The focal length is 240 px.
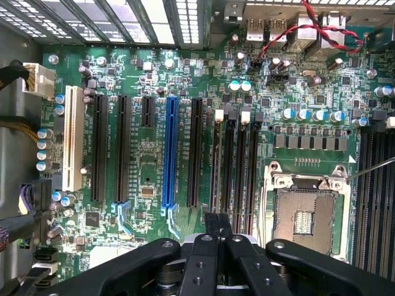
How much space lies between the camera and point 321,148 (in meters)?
0.20

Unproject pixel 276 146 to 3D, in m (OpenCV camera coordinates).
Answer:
(0.066, -0.004, 0.203)

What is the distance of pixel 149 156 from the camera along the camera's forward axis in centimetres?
21.0

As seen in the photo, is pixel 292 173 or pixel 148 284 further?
pixel 292 173

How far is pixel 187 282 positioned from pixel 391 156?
0.21 meters

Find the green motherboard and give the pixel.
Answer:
[153,159]

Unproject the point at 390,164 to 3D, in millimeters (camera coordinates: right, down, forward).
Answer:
(164, 11, 204)

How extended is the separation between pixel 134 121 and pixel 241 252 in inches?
5.81

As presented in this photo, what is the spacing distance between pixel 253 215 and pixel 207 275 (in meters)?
0.14

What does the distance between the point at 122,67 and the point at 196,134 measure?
8.6 cm

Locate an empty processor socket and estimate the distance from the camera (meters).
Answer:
(306, 213), 0.206 meters

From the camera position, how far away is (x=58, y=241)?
212mm

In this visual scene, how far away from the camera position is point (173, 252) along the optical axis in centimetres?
9.9

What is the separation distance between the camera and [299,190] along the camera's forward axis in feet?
0.67

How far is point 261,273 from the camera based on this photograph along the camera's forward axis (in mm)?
79

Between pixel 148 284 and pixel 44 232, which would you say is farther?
pixel 44 232

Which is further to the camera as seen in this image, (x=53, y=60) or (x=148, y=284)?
(x=53, y=60)

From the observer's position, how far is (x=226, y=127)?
0.20 meters

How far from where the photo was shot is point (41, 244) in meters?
0.21
